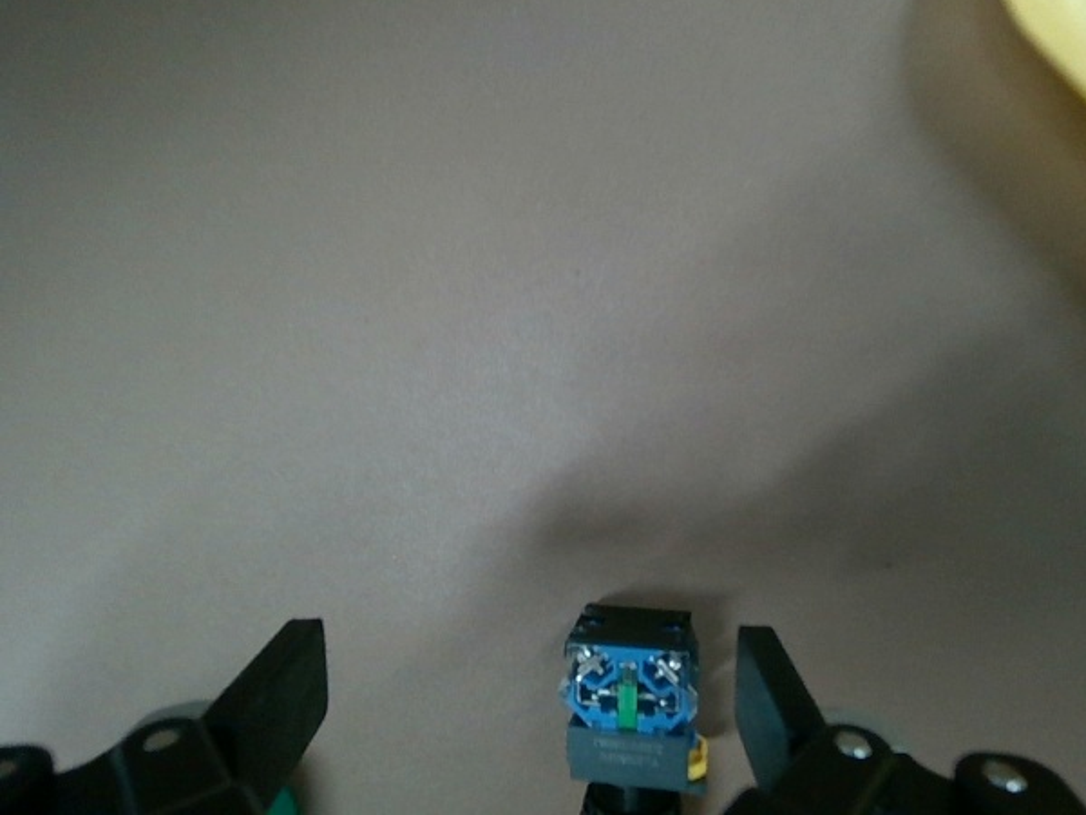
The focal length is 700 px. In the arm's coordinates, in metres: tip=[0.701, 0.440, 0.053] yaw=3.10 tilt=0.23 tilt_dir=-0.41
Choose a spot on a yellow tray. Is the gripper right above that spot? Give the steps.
Yellow tray: pixel (1083, 0)
Going straight down, the gripper lands at: (583, 572)
Error right in the picture: about 0.120 m
Error up in the picture: about 0.143 m
Picture right, in the arm's axes = (cos(yaw), sin(yaw)) = (cos(3.10), sin(3.10)) = (-0.999, 0.042)
Picture up, in the arm's axes = (-sin(yaw), cos(yaw)) = (-0.042, -0.999)
Move = error right * picture right + error up * picture up = 0.120 * (-0.999, 0.042) + 0.143 * (-0.042, -0.999) = (-0.126, -0.138) m
Goal = tip + move = (0.701, 0.440) + (-0.126, -0.138) = (0.575, 0.302) m
Distance to move = sqrt((-0.126)^2 + (-0.138)^2) = 0.187 m
Lined up (within 0.02 m)? 0.187 >= 0.02, so no
